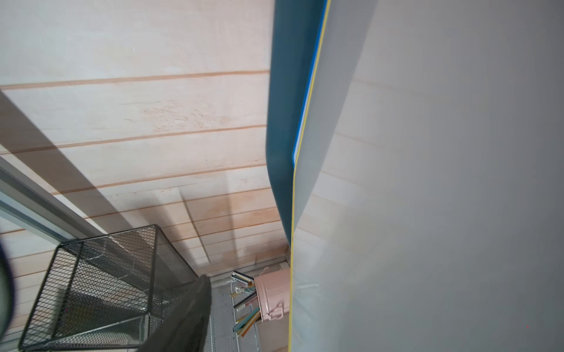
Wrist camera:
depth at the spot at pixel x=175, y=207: 14 in
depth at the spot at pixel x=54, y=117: 8 in
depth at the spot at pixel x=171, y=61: 8 in
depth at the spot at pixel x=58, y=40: 6 in
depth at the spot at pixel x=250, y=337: 20 in
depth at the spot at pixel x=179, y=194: 13 in
